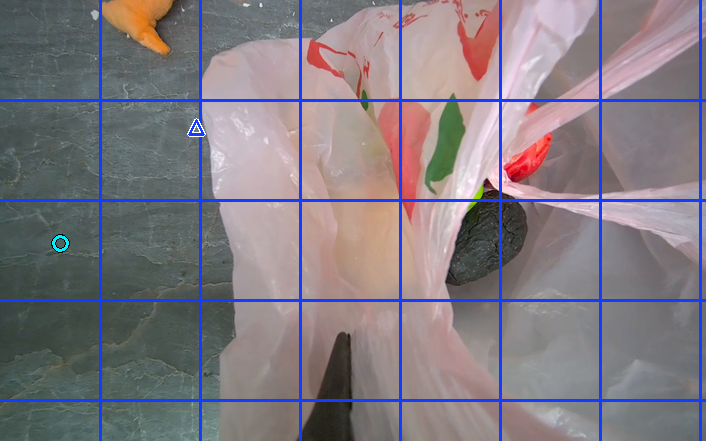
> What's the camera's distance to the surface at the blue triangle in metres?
Approximately 0.213 m.
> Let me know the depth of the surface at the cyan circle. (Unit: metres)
Approximately 0.176 m.
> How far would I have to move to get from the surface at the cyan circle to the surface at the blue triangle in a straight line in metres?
Approximately 0.122 m.
